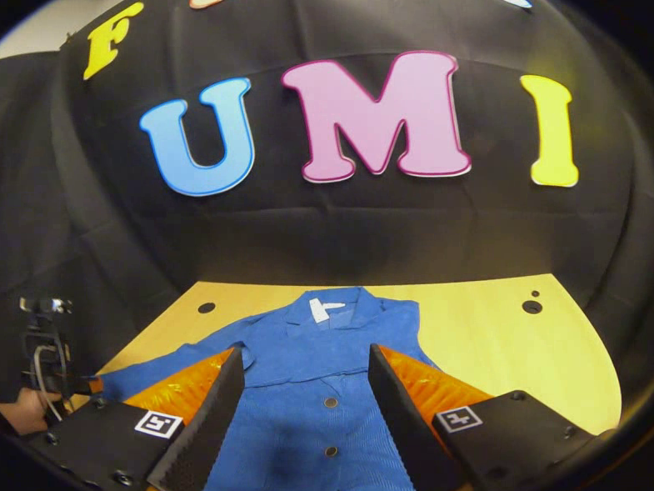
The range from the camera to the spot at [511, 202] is 50.6 centimetres.
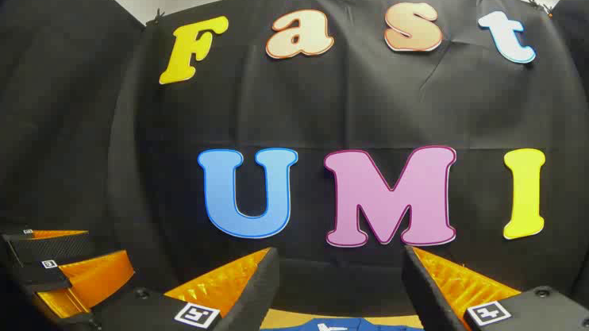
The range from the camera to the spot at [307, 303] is 71.6 centimetres.
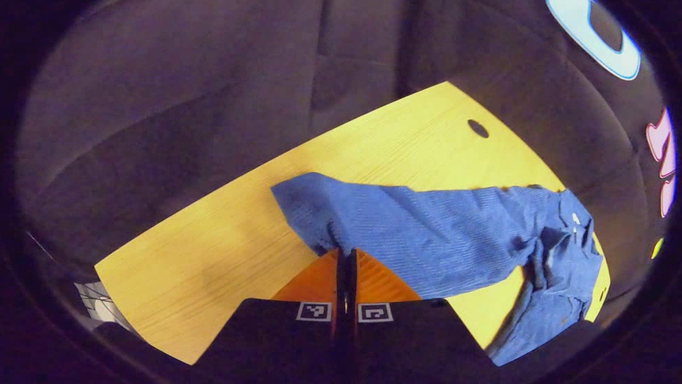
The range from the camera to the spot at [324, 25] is 40.4 centimetres.
